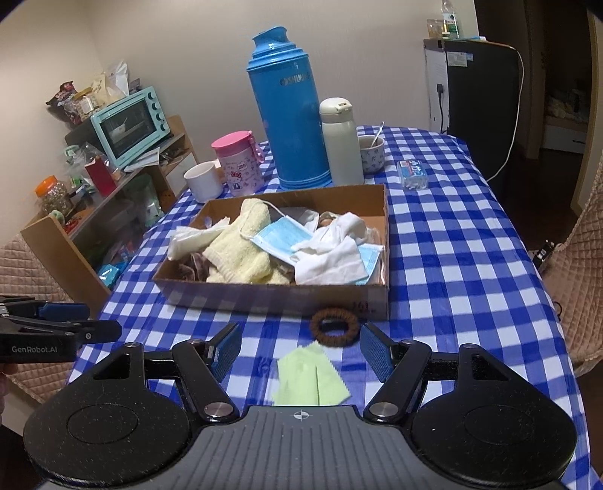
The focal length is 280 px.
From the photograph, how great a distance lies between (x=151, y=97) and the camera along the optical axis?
1.086 m

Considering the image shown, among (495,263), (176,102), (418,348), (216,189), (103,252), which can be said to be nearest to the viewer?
(418,348)

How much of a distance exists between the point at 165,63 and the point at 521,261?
61.51 inches

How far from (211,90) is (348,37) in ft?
2.239

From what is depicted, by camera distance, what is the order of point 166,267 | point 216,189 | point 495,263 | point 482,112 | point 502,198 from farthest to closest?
point 502,198 → point 482,112 → point 216,189 → point 166,267 → point 495,263

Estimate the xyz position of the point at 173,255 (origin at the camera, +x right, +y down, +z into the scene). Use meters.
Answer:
(-0.198, -0.008, 0.407)

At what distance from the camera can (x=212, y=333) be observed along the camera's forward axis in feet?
1.224

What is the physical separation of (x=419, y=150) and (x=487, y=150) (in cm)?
41.2

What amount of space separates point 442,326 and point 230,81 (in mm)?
1308

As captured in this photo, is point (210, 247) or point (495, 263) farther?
point (210, 247)

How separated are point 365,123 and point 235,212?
0.921 meters

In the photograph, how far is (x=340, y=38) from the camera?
0.890 m

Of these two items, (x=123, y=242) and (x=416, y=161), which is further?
(x=123, y=242)

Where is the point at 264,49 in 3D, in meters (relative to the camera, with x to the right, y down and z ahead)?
(-0.068, -0.393, 0.413)

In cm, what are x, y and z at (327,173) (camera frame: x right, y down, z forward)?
(5.8, -18.8, 58.7)

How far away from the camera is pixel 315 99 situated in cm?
49.4

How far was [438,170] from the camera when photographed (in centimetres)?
55.5

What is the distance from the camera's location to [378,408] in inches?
2.26

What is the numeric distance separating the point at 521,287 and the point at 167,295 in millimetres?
528

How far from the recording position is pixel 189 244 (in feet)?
1.349

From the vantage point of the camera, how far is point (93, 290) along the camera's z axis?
0.821 meters

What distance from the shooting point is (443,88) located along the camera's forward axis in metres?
0.756

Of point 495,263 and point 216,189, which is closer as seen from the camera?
point 495,263
